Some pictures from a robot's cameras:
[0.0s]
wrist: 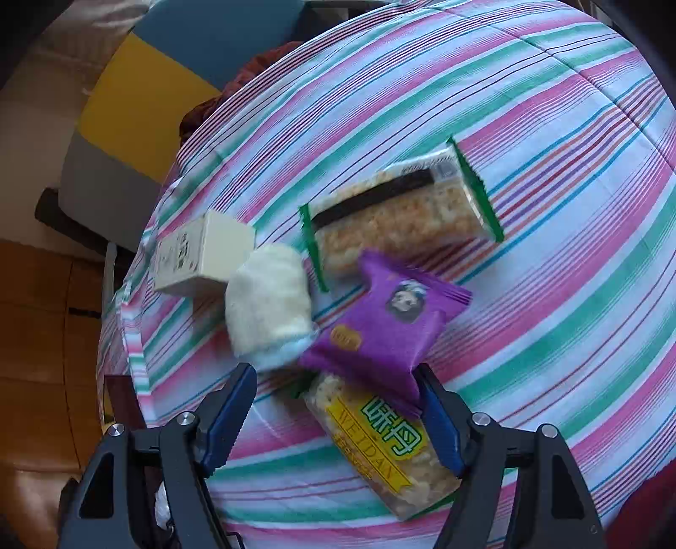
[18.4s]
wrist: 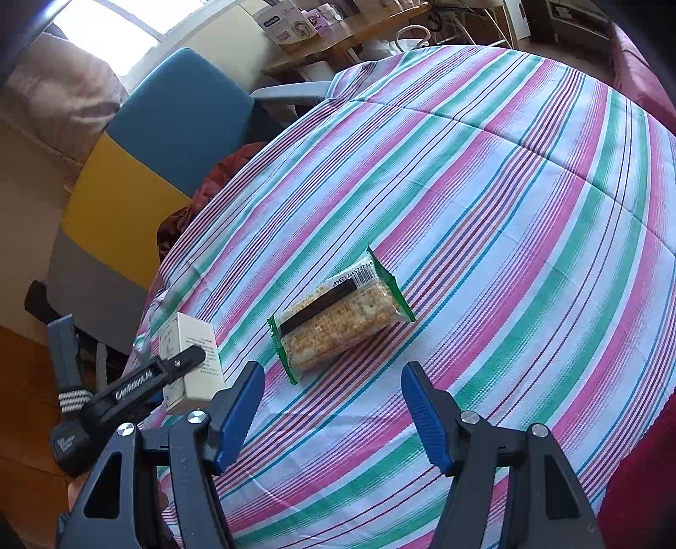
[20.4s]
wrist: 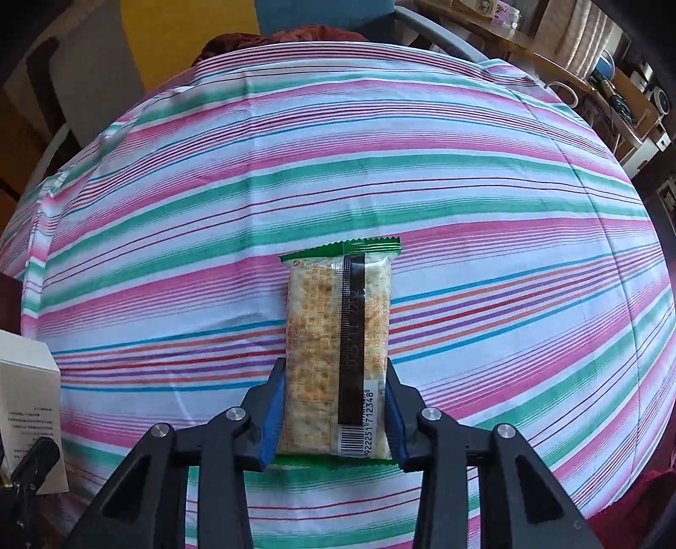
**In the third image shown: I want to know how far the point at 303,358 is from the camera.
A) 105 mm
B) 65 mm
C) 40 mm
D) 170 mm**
A

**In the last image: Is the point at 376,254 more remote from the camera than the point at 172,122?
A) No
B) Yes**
A

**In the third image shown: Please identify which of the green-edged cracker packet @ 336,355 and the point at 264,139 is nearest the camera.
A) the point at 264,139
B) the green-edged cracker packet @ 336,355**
B

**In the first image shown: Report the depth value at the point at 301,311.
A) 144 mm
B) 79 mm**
A

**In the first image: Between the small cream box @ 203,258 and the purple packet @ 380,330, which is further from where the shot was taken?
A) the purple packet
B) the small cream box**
B

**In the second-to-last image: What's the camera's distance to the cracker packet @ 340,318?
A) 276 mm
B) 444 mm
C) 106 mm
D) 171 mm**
D

